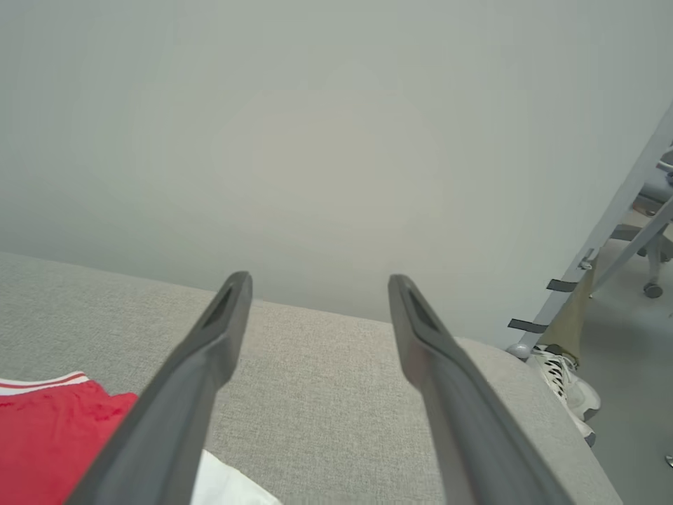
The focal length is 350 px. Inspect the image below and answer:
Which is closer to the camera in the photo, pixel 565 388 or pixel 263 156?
pixel 263 156

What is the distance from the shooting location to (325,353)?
0.366 meters

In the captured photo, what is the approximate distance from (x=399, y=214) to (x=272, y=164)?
20.8 cm

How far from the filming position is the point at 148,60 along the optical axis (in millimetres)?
455

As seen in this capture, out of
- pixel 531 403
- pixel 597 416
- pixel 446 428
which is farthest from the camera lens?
pixel 597 416

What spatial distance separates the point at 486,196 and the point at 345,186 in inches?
7.98

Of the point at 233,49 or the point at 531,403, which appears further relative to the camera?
the point at 233,49

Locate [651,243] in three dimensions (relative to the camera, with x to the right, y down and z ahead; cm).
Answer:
(150.8, -4.2, 173.3)

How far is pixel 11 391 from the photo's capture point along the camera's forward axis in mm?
241

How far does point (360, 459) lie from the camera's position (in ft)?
0.892

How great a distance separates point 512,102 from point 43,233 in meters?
0.827

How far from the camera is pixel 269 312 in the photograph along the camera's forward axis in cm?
41.0

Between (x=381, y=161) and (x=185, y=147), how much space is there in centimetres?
29.7

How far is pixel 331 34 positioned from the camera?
0.428 meters

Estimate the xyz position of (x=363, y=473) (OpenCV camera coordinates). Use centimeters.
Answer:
(2.0, 16.7, 26.3)

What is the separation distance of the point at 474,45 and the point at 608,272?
4.543ft

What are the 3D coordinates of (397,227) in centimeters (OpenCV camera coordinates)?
(9.5, -3.9, 55.1)

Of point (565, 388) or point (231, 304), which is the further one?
point (565, 388)

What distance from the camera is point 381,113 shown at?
471 mm

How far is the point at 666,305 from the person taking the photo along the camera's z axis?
5.057 ft

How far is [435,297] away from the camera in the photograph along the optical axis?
0.615 metres

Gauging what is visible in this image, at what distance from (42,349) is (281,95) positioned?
401mm

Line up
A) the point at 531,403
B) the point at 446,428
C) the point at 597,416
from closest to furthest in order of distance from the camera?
the point at 446,428
the point at 531,403
the point at 597,416
